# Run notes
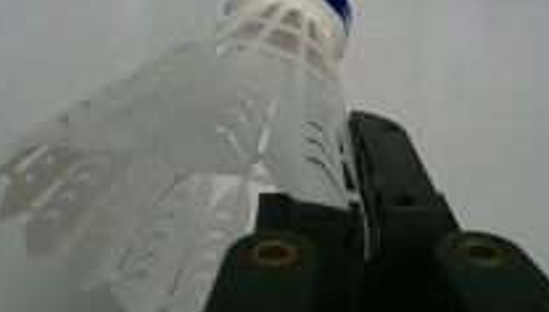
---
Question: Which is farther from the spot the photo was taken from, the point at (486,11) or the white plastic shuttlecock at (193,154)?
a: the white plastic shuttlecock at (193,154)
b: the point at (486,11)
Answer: b

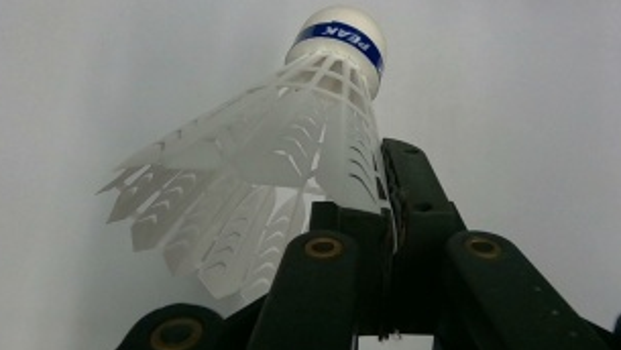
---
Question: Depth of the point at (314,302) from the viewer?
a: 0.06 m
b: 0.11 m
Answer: a

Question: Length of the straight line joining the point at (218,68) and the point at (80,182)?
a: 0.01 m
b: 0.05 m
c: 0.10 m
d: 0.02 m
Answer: c

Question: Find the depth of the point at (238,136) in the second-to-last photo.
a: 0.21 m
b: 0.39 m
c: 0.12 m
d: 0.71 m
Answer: c

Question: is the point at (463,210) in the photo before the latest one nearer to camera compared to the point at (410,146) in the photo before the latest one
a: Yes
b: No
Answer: b

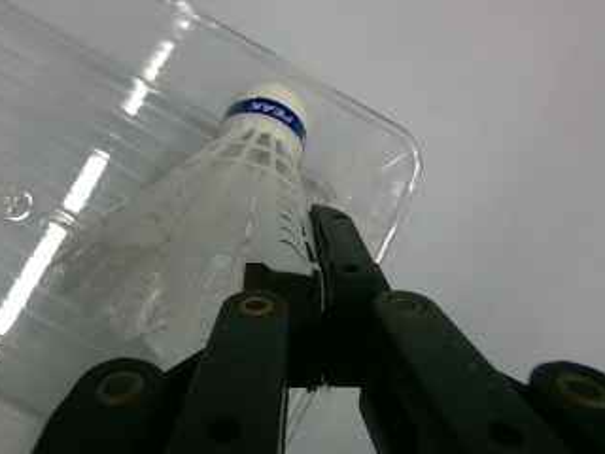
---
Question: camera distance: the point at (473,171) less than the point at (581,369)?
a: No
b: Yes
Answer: a

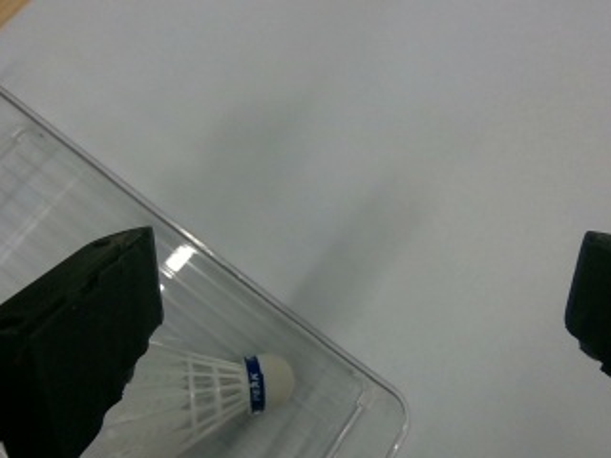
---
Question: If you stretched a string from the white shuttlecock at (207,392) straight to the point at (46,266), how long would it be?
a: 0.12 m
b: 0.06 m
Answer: a

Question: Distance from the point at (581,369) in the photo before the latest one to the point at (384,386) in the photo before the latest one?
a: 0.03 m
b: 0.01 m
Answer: a

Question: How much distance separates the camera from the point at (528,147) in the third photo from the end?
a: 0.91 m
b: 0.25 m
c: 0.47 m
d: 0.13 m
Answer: b

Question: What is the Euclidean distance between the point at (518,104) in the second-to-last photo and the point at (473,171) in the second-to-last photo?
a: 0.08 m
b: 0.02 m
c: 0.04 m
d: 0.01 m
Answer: c

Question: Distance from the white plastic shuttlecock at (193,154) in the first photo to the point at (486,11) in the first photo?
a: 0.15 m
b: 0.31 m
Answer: a

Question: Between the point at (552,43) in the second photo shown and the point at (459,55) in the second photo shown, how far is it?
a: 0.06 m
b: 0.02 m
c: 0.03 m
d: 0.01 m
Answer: a

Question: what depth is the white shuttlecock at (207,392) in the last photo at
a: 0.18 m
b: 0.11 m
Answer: a

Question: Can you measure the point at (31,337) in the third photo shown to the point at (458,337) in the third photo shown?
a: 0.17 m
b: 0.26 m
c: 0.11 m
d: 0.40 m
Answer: a

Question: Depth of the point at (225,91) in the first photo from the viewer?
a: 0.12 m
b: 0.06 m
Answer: a

